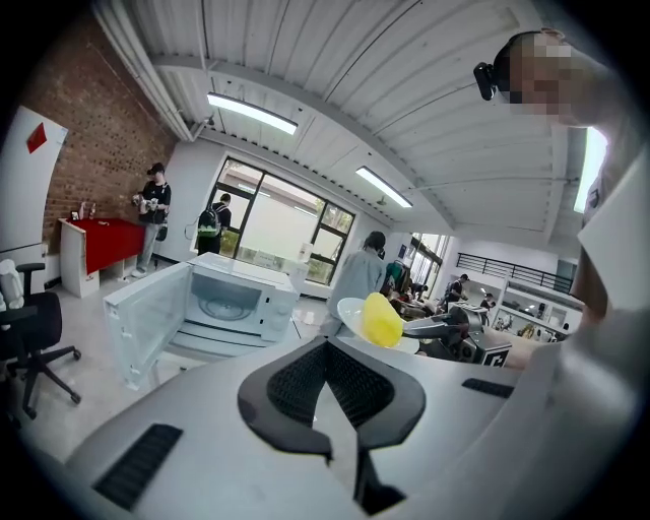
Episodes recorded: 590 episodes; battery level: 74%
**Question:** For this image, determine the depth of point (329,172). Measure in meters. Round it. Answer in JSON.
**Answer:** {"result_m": 2.9}

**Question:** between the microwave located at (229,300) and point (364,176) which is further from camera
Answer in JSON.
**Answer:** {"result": "point (364,176)"}

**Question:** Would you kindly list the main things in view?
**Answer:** Gripper, microwave, yellow object, white plate, office chair, red-fronted counter, people, windows

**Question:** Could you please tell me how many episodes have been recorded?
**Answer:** 590 episodes have been recorded.

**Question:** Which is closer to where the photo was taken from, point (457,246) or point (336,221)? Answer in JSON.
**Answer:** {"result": "point (336,221)"}

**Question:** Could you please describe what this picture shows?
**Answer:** A wide-angle view past a dark gripper shows a bright indoor room with an open white microwave, a yellow object by a white plate, and several people around.

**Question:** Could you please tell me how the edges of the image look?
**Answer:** Dark and vignetted, with fisheye distortion

